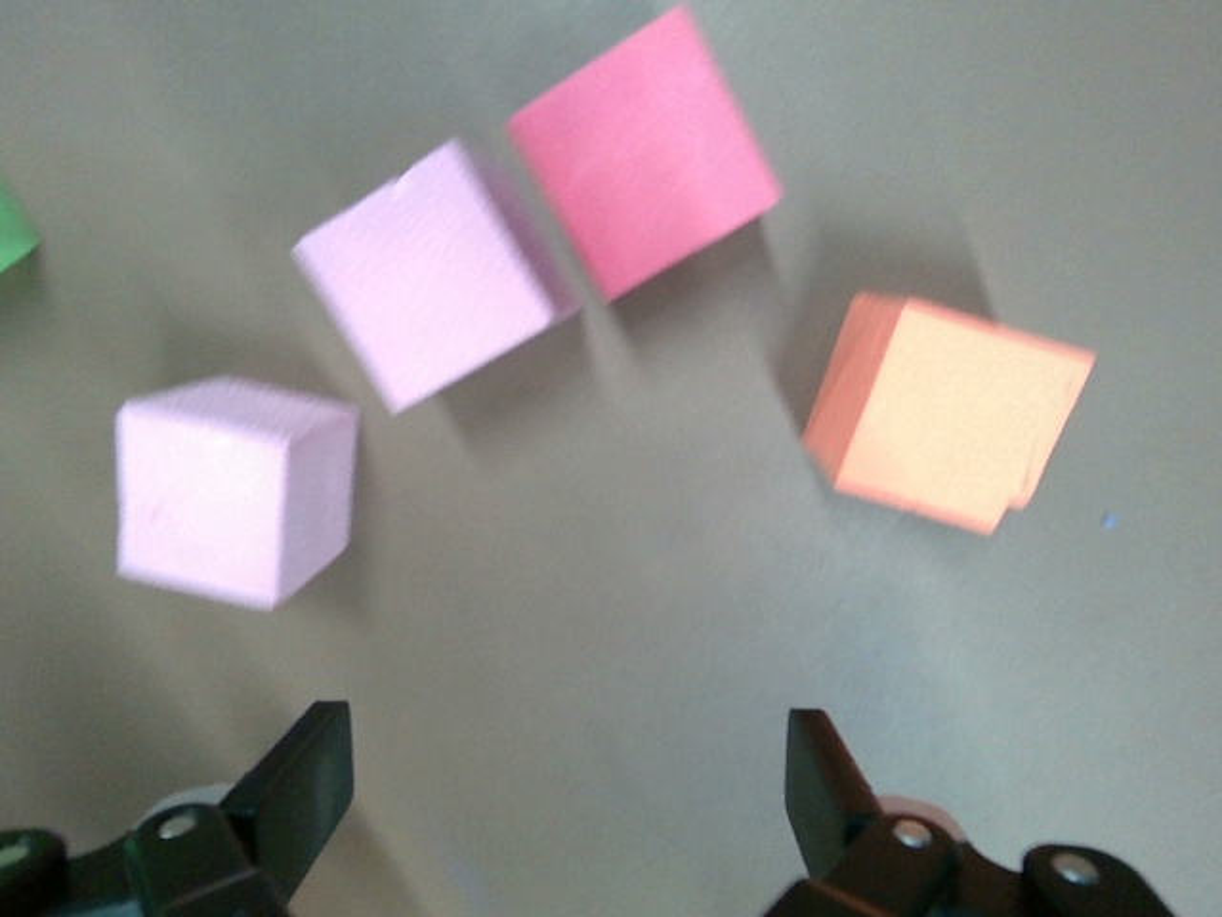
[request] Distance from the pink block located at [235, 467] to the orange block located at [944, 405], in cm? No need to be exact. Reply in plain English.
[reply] ~23 centimeters
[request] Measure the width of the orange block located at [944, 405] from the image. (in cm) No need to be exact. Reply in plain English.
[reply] Around 8 centimeters across.
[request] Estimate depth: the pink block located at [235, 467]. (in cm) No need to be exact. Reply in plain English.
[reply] That's 25 centimeters.
